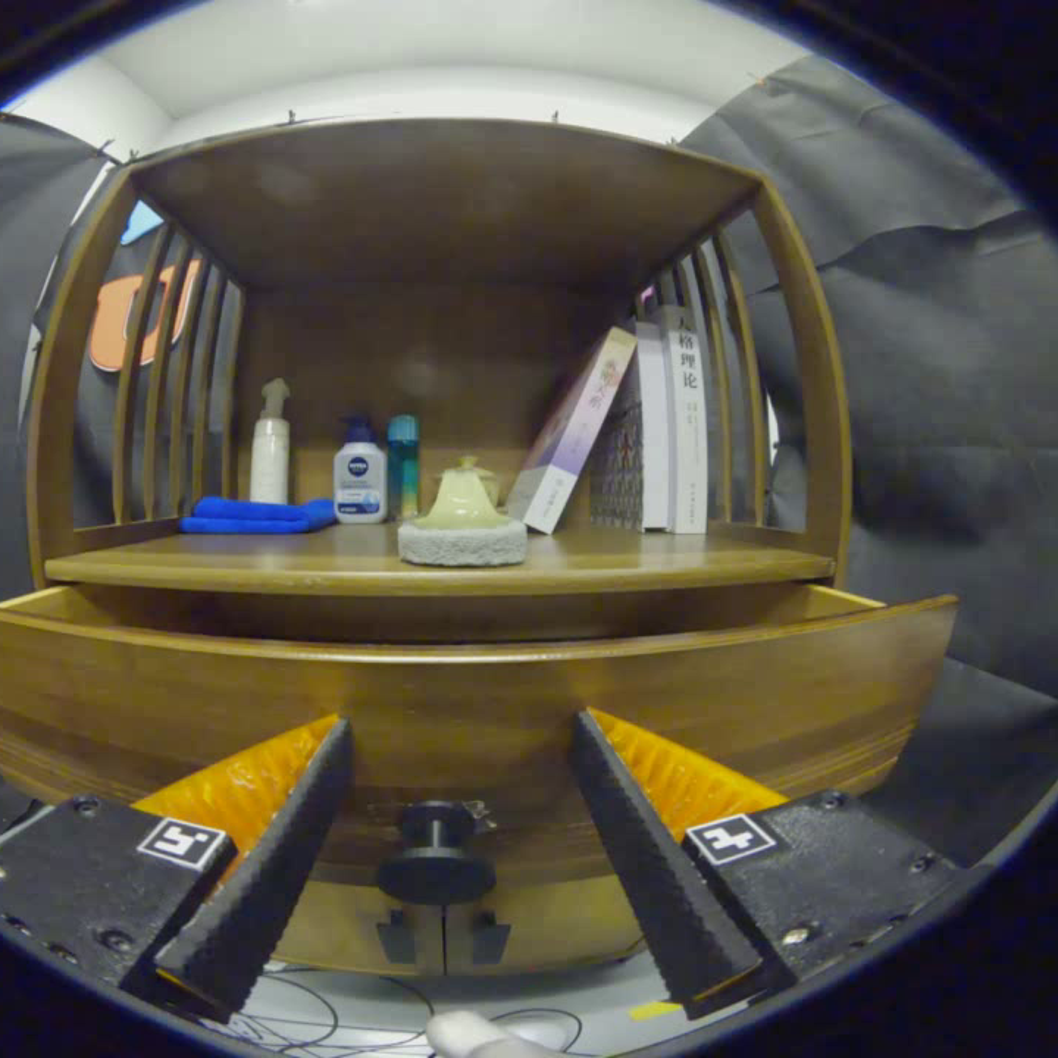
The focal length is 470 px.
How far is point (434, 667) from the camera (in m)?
0.139
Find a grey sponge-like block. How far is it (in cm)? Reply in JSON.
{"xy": [426, 545], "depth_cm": 25.5}
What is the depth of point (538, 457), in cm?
48.1
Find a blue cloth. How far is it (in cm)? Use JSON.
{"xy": [224, 516], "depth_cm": 42.2}
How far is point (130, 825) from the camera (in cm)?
5.6
